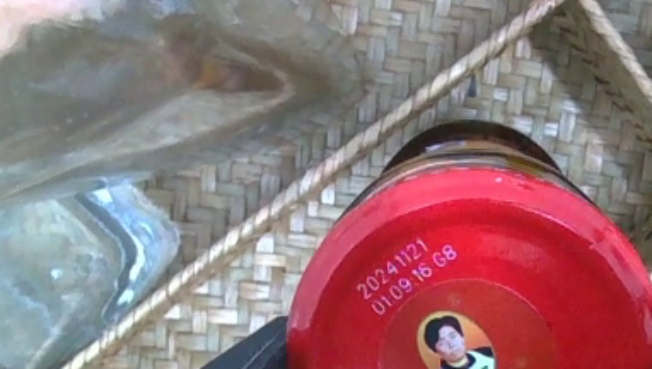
Which is more close to camera, the spot at pixel column 422, row 169 or the spot at pixel column 62, row 118?
[a] the spot at pixel column 422, row 169
[b] the spot at pixel column 62, row 118
=> b
How far apart, point to point, are the spot at pixel column 151, row 212 and the spot at pixel column 422, row 169?
[a] 4.3 in
[b] 2.7 in
[c] 7.0 in
=> c
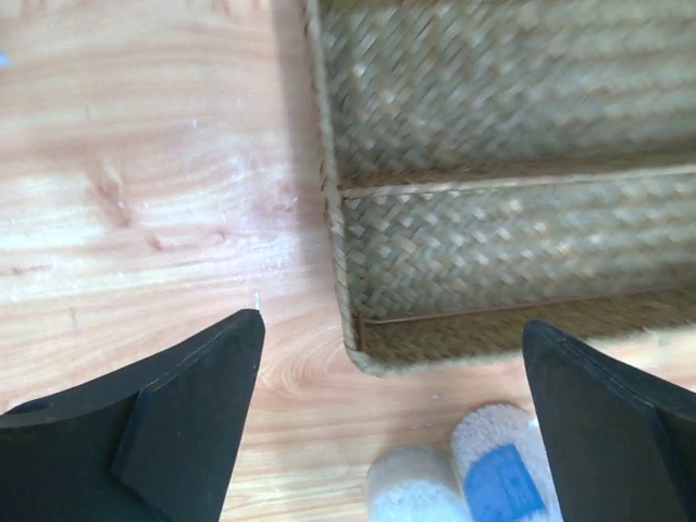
Which is more close to camera, the spot at pixel column 400, row 479 or the spot at pixel column 222, row 474?
[a] the spot at pixel column 400, row 479
[b] the spot at pixel column 222, row 474
=> b
How far apart, point to point, are the spot at pixel column 298, row 348 and the spot at pixel column 297, row 315?
[a] 1.5 in
[b] 0.8 in
=> b
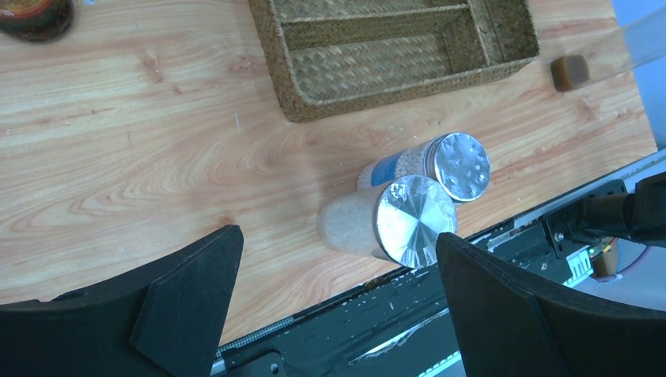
Which is more close to camera, the spot at pixel column 59, row 164 or the spot at pixel column 394, row 45?
[a] the spot at pixel column 59, row 164
[b] the spot at pixel column 394, row 45
=> a
How far apart, point to point, are the spot at pixel column 394, row 45 and the spot at pixel column 257, row 276?
[a] 5.9 in
[b] 28.3 in
[c] 13.0 in
=> c
